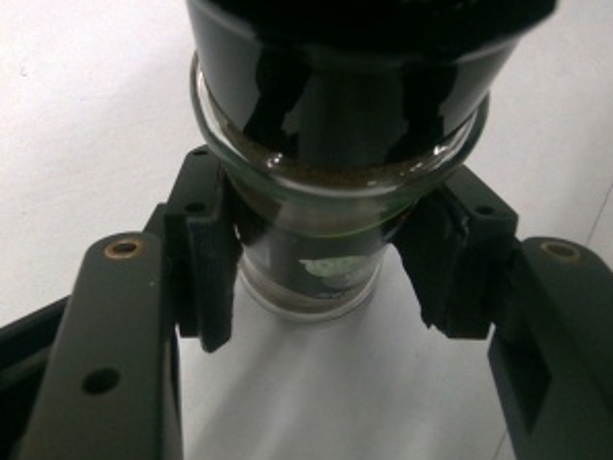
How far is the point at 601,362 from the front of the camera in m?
0.037

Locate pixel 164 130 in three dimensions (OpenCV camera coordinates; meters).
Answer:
(-0.049, -0.034, 0.151)

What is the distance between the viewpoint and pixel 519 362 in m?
0.051

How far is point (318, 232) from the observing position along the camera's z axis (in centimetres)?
6.1

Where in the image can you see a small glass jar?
[306,279]

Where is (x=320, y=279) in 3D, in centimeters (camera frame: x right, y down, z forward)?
(0.3, 0.9, 8.3)

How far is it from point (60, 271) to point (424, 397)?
0.109 m

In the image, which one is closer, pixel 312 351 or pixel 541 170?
pixel 312 351

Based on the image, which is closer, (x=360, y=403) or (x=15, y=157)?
(x=360, y=403)

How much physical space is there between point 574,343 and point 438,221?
3.0 cm

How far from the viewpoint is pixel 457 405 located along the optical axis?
4.71 inches

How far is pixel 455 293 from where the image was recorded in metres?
0.062

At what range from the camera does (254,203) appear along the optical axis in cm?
6.0

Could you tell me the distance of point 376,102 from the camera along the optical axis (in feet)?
0.123

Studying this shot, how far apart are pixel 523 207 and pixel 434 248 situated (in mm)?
91

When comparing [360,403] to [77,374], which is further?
[360,403]

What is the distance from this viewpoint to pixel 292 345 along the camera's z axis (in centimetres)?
12.4

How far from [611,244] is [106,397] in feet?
0.503
